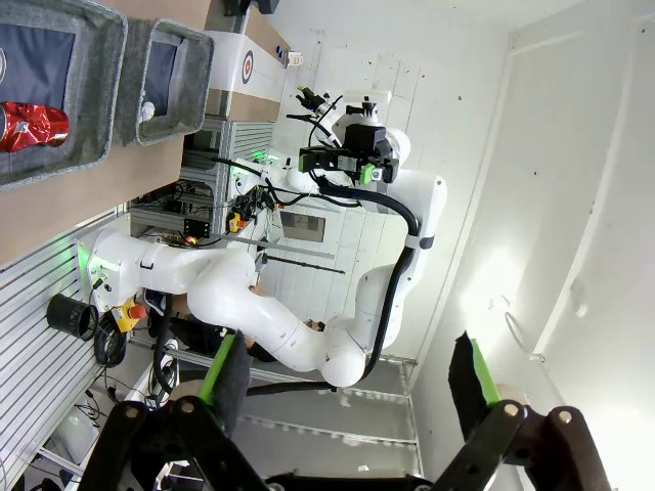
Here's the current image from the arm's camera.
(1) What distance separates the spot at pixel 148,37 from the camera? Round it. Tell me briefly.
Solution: Its depth is about 0.5 metres.
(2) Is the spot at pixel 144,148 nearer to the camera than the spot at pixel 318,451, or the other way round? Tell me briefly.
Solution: Pretty sure it's the spot at pixel 144,148.
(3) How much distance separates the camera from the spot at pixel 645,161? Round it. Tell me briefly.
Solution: It's about 1.4 metres away.
